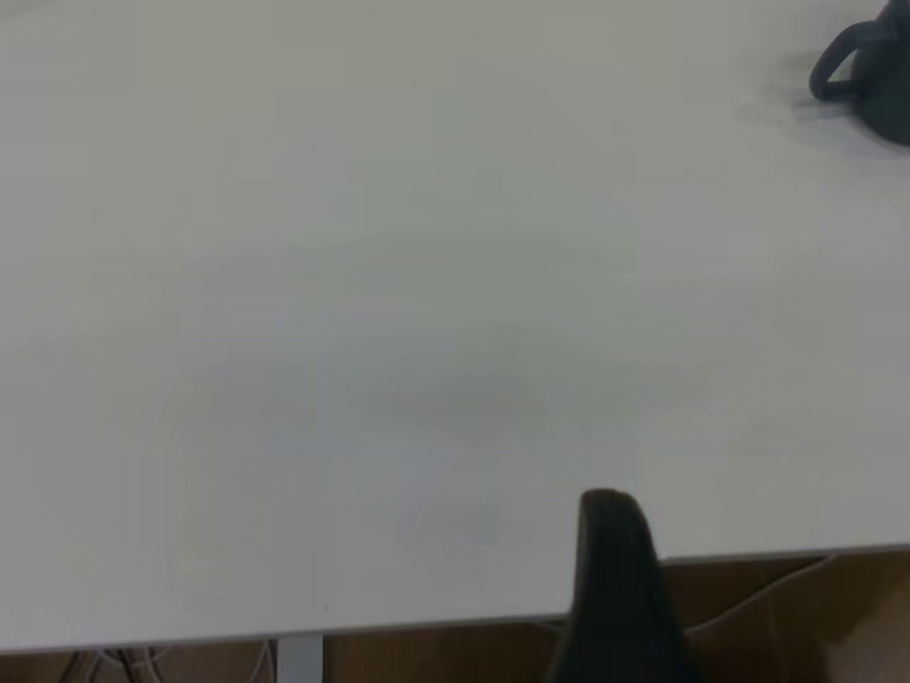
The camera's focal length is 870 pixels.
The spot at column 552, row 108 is 0.0 cm above the tabletop.
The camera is 46.4 cm above the tabletop.
